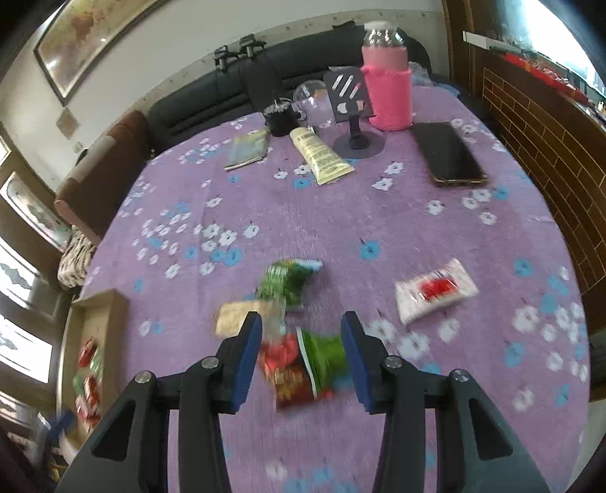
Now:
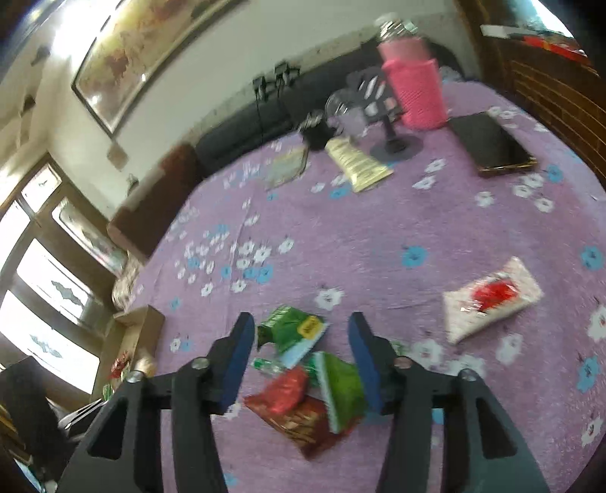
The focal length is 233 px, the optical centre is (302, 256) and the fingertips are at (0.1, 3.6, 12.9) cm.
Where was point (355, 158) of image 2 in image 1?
[320, 152]
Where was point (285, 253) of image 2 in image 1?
[251, 238]
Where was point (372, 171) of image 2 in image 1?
[336, 166]
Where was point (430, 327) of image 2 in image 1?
[385, 309]
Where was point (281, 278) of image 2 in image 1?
[249, 262]
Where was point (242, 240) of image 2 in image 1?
[206, 222]
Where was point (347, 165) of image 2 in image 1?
[312, 157]
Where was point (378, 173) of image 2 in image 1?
[341, 168]
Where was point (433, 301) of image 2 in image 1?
[386, 289]
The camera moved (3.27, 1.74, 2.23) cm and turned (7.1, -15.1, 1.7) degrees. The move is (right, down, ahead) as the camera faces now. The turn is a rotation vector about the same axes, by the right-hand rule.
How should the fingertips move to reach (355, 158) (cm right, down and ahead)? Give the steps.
Same point in image 1: (320, 152)
Lens distortion: too large to triangulate
Depth by eye ~ 28.7 cm
Right of the camera ~ 7.2 cm
Down from the camera ~ -13.1 cm
From the fingertips = (right, down, depth) - fingertips = (7.2, -13.1, 28.7) - (0.1, 3.6, 12.9) = (7.1, -16.7, 15.8) cm
Between the fingers? no
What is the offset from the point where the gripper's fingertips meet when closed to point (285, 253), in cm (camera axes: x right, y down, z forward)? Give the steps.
Same point in image 1: (251, 238)
Lens distortion: small
With the camera's turn undone = (251, 238) rotated by (-7.1, 15.1, -1.7) degrees = (313, 268)
Parallax in x = 313 - 285 = 28 px
Pixels from centre = 313 - 302 = 11 px
Depth = (focal length * move right - pixels from centre * move ahead) / parallax = (233 * 3.27 - 11 * 2.23) / 28 = (761.91 - 24.53) / 28 = 737.38 / 28 = 26.3 cm
Right of the camera = (x - centre x) * depth / focal length = (285 - 302) * 26.3 / 233 = -1.9 cm
Down from the camera = (y - centre y) * depth / focal length = (253 - 256) * 26.3 / 233 = -0.3 cm
From the fingertips = (right, down, depth) - fingertips = (-1.9, -0.3, 26.3) - (0.1, 3.6, 12.9) = (-2.0, -3.9, 13.4) cm
Between the fingers? no
